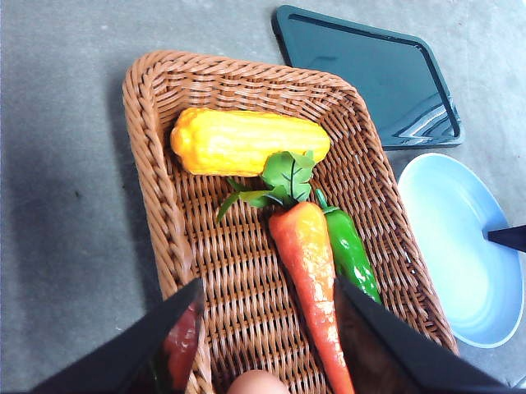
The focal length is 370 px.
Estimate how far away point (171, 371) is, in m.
0.093
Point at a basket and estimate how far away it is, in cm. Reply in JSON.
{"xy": [255, 324], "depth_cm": 25.1}
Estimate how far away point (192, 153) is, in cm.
23.0
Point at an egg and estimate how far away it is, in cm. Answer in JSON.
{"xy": [255, 382], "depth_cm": 21.1}
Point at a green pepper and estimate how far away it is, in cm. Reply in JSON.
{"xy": [351, 262], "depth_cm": 27.3}
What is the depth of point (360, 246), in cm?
27.9
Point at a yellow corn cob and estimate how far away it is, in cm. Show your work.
Location: (216, 143)
Edge pixels: (249, 176), (251, 111)
Span in the image = sqrt((251 - 249)^2 + (176 - 111)^2) = 65 px
True span ≈ 4.4 cm
Distance = focal length * true span / span in the image = 370 * 4.4 / 65 = 25.0 cm
